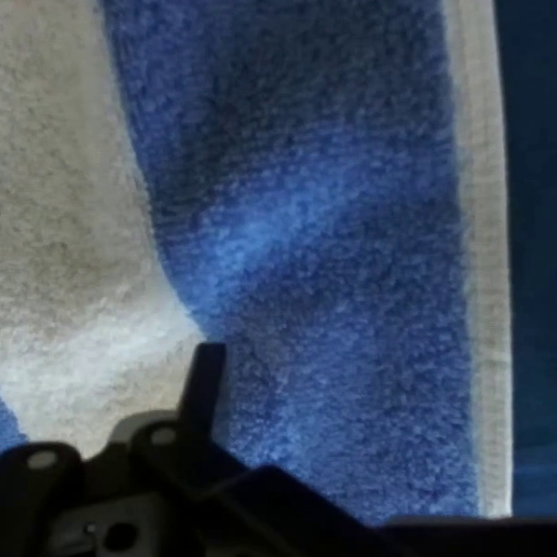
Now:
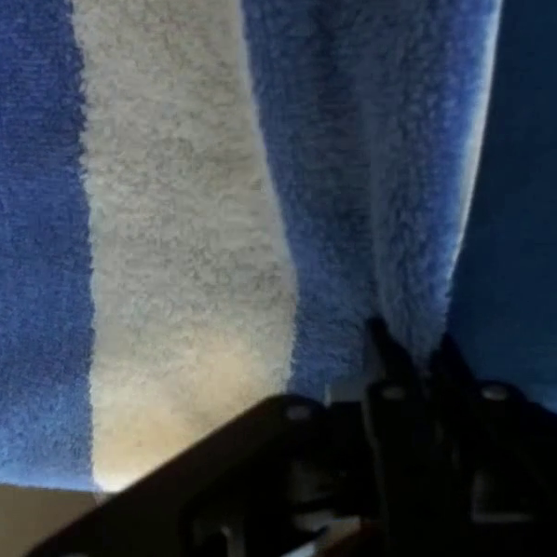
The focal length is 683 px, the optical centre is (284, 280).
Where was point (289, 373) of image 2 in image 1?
hidden
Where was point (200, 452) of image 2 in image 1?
on the gripper
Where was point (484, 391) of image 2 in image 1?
on the gripper
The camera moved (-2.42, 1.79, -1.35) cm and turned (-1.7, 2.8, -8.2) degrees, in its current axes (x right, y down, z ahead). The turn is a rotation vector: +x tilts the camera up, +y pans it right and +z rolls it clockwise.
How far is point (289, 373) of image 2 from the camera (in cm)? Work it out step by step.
In image 1: hidden, so can't triangulate
Depth: about 19.8 cm
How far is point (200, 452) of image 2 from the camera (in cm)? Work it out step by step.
In image 1: it moves with the camera, so can't triangulate
Depth: about 10.9 cm
